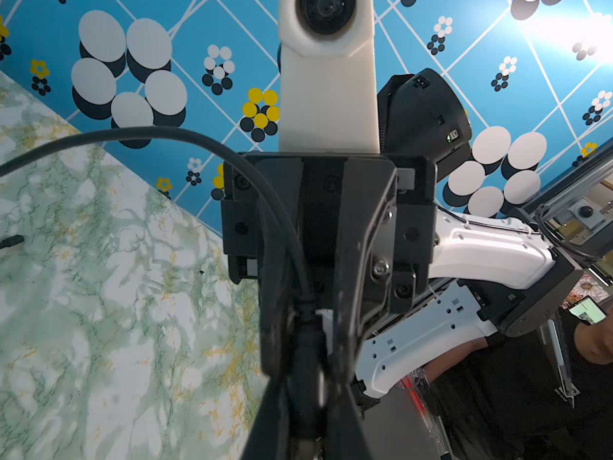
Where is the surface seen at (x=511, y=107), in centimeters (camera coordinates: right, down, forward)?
(40.4, -22.8, 63.6)

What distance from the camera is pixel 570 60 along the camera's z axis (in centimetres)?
59.2

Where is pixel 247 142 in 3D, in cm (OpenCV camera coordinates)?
(-11.9, -16.9, 65.4)

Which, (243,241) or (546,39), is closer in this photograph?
(243,241)

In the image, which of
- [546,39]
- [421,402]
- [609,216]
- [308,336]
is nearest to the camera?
[308,336]

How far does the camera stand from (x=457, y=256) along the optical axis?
306mm

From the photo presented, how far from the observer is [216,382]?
1.627ft

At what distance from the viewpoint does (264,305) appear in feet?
0.278

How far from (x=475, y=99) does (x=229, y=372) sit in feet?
2.085

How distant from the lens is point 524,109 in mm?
640

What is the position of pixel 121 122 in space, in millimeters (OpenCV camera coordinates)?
(-364, -199, 621)

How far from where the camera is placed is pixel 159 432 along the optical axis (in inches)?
15.80

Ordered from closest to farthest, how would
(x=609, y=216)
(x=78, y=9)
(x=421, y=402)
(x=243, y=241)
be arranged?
(x=243, y=241) → (x=78, y=9) → (x=609, y=216) → (x=421, y=402)

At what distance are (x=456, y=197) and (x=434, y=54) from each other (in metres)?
0.295

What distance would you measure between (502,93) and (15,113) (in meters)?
0.849

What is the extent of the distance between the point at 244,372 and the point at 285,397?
0.507 m

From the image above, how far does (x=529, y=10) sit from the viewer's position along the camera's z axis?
1.796 ft

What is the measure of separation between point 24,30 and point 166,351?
56.8 centimetres

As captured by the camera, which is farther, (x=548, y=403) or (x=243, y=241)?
(x=548, y=403)

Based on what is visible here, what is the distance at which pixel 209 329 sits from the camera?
0.540 metres

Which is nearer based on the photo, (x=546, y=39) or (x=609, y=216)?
(x=546, y=39)

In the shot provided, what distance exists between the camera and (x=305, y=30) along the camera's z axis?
0.121 m

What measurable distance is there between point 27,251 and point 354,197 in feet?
1.496
